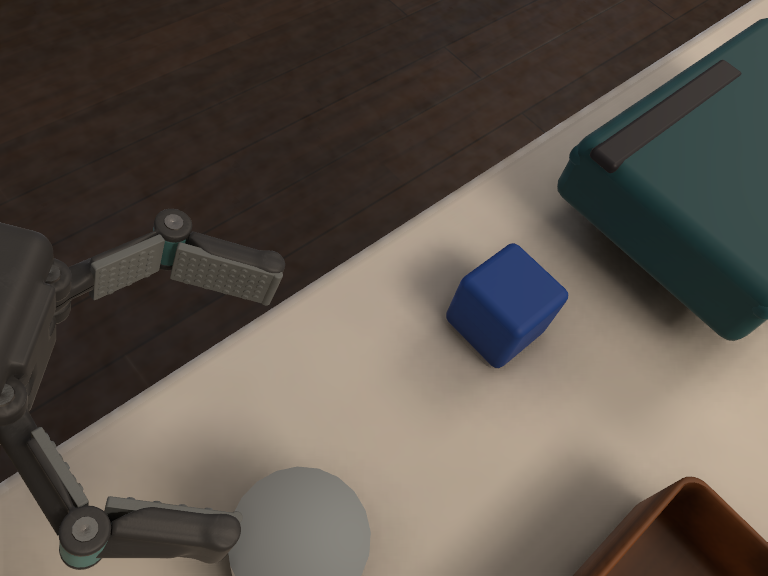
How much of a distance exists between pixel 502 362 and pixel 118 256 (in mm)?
210

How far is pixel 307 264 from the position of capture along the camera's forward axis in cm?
129.1

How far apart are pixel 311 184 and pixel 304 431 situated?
1076 mm

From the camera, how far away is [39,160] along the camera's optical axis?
52.14 inches

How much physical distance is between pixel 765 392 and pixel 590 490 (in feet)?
0.44

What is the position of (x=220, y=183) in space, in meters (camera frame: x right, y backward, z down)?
(-0.318, -1.359, -0.204)

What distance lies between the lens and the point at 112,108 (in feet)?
4.65

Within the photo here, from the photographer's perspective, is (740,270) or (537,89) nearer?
(740,270)

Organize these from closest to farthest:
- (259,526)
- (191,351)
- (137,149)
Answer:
(259,526) < (191,351) < (137,149)

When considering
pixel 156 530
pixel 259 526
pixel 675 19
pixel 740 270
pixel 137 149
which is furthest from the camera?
pixel 675 19

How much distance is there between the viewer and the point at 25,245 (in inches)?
9.52

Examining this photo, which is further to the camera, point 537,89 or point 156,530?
point 537,89

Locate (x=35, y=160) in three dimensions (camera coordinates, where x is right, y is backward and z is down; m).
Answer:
(-0.661, -1.323, -0.242)

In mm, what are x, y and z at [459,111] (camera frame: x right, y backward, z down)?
(169, -1563, -395)

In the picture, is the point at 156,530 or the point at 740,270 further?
the point at 740,270

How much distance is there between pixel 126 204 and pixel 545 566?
1149 millimetres

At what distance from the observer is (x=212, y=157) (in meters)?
1.39

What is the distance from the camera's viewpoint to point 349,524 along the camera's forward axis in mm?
279

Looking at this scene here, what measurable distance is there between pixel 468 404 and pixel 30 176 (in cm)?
119.3

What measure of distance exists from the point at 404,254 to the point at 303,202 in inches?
38.03

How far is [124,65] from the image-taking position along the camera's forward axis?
4.871 ft

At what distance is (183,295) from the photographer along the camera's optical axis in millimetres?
1220

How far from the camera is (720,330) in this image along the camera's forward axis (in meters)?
0.39
